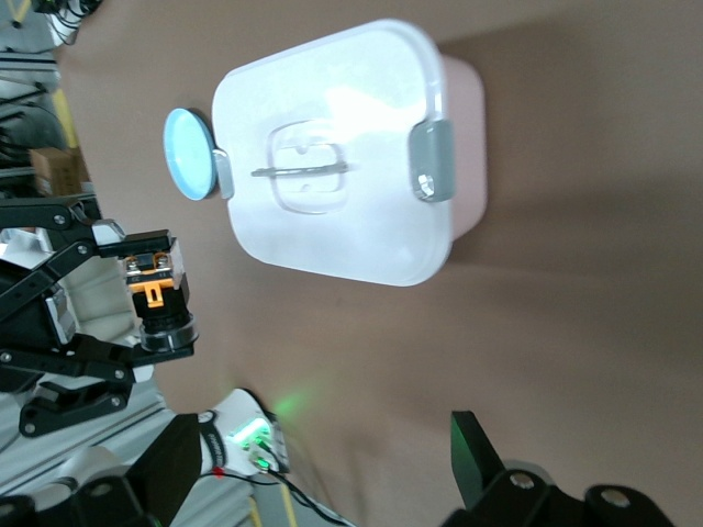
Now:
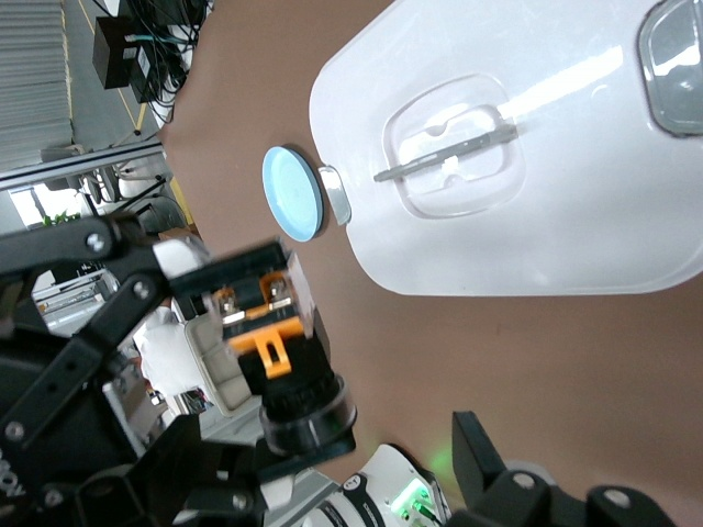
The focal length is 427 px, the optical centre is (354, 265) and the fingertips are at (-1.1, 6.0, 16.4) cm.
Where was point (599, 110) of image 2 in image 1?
[389, 171]
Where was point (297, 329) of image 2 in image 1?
[170, 284]
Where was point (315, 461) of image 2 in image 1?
[168, 358]
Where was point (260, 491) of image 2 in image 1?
[132, 371]
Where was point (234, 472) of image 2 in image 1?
[118, 359]
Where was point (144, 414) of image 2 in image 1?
[66, 318]
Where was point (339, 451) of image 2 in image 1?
[183, 353]
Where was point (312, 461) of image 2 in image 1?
[166, 357]
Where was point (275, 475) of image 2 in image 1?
[143, 363]
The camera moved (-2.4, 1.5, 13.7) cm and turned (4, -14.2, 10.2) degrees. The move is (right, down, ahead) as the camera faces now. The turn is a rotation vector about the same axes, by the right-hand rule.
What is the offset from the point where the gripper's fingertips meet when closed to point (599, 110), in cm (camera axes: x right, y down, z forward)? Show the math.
In image 1: (389, 171)
Lens distortion: small
Corrected for the turn = (389, 171) rotated by (-4, 14.2, -10.2) degrees = (483, 184)
Disparity in x = 483 − 599 = -116 px
Pixels from centre = 483 − 354 = 129 px
Depth = (focal length × move right − pixels from centre × move ahead) / disparity = (427 × (-2.4) − 129 × 13.7) / (-116) = (-1024.8 − 1767.3) / (-116) = -2792.1 / (-116) = 24.1 cm
Right of the camera ≈ 14.0 cm
Down from the camera ≈ -8.9 cm
Offset = (right, down, depth) − fingertips = (14.0, -8.9, 24.1) − (-1.1, 6.0, 16.4) = (15.1, -14.9, 7.7) cm
Would the fingertips close on that exact spot? no
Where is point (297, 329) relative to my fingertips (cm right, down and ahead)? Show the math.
In image 1: (170, 284)
Lens distortion: small
Corrected for the turn = (170, 284) rotated by (-4, 14.2, -10.2) degrees = (292, 333)
Disparity in x = 292 − 297 = -5 px, too small to triangulate
Estimated depth ≈ 13.2 cm
Right of the camera = (x − centre x) × depth / focal length = (297 − 354) × 13.2 / 427 = -1.8 cm
Down from the camera = (y − centre y) × depth / focal length = (329 − 265) × 13.2 / 427 = 2.0 cm
Offset = (right, down, depth) − fingertips = (-1.8, 2.0, 13.2) − (-1.1, 6.0, 16.4) = (-0.7, -4.0, -3.2) cm
Would the fingertips close on that exact spot? no
